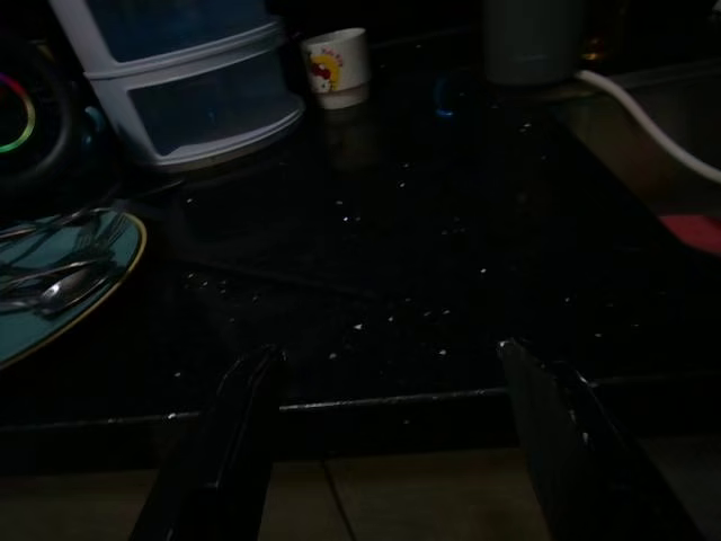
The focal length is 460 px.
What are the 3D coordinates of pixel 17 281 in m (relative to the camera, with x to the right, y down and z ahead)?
(-0.259, 0.009, 0.339)

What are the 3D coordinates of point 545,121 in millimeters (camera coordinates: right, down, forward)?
(183, -147, 446)

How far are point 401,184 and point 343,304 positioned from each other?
157 millimetres

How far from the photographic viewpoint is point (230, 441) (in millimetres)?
73

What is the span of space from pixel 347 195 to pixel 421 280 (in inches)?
5.66

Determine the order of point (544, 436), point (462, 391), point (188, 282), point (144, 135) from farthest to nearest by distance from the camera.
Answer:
point (144, 135)
point (188, 282)
point (462, 391)
point (544, 436)

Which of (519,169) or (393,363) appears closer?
(393,363)

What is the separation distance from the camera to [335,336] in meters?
0.252

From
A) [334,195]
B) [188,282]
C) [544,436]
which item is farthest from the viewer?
[334,195]

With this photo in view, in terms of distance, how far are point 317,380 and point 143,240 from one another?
0.209 m

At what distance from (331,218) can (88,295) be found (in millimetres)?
183

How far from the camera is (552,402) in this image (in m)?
0.084

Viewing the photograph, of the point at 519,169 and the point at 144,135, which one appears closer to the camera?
the point at 519,169

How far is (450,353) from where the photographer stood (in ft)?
0.740

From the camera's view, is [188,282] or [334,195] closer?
[188,282]

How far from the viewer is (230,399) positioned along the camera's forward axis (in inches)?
3.26

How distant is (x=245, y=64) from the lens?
57.1 centimetres

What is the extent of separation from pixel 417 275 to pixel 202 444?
219mm

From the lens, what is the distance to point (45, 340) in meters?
0.278

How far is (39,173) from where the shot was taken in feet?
1.396

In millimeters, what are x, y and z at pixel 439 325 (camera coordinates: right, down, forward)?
(42, 30, 243)

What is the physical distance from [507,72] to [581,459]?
1.813ft

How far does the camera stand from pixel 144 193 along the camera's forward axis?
0.484 meters
